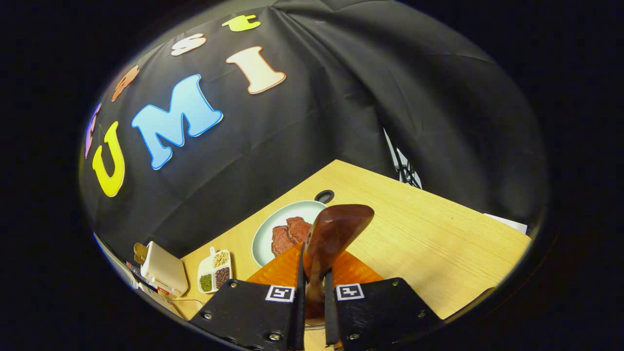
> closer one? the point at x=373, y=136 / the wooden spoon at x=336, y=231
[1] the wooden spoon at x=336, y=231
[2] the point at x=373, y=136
1
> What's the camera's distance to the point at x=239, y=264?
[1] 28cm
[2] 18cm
1
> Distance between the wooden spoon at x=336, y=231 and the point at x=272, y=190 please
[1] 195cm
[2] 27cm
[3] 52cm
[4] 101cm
3
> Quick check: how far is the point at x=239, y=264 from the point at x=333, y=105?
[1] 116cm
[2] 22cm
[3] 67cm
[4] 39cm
3
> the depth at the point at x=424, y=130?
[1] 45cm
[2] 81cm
1
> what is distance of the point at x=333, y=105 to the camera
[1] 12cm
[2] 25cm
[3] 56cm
3
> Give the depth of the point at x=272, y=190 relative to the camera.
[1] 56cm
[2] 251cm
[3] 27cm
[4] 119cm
1
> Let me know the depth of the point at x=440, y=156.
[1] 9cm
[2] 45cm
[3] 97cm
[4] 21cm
2
